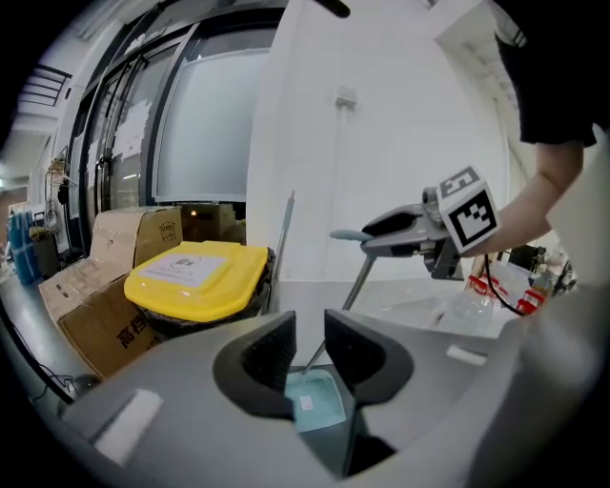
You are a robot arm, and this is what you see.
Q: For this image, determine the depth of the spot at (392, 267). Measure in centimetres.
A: 68 centimetres
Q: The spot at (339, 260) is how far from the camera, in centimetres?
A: 66 centimetres
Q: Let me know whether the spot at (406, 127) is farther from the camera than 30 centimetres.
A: Yes
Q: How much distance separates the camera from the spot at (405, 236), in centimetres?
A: 17 centimetres
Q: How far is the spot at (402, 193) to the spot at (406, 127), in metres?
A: 0.36 metres
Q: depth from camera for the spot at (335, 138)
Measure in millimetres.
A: 523 millimetres
